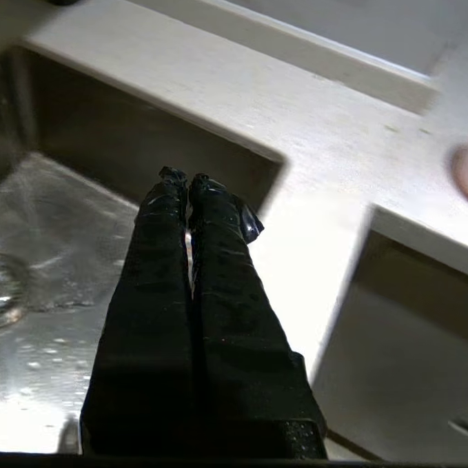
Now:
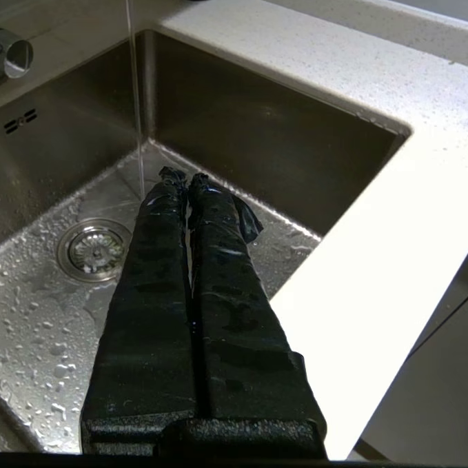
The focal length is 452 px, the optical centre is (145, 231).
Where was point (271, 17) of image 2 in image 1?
[145, 26]
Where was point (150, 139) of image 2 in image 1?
[34, 154]
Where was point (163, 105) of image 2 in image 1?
[42, 119]
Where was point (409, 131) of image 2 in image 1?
[286, 161]
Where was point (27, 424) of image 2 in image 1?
out of view
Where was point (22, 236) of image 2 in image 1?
out of view
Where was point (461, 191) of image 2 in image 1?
[332, 227]
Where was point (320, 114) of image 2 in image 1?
[203, 140]
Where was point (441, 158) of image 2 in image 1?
[314, 191]
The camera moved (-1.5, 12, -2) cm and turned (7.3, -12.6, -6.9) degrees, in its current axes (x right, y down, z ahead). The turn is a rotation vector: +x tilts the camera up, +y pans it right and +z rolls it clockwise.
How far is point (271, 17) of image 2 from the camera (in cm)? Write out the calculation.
In image 1: (145, 26)
Lens distortion: small
With the camera's turn undone = (145, 26) rotated by (-7.3, 12.6, 6.9) degrees = (265, 94)
Shift in y = 94 - 17 = 77 px
Pixels from centre = 94 - 231 = -137 px
Depth = (focal length × move down - pixels from centre × move ahead) / shift = (452 × 12 - (-137) × (-2)) / 77 = (5424 - 274) / 77 = 5150 / 77 = 66.9 cm
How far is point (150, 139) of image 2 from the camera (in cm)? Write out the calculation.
In image 1: (34, 154)
Lens distortion: small
With the camera's turn undone = (34, 154) rotated by (-7.3, 12.6, 6.9) degrees = (142, 207)
Shift in y = 207 - 139 = 68 px
Pixels from centre = 207 - 231 = -24 px
Depth = (focal length × move down - pixels from centre × move ahead) / shift = (452 × 12 - (-24) × (-2)) / 68 = (5424 - 48) / 68 = 5376 / 68 = 79.1 cm
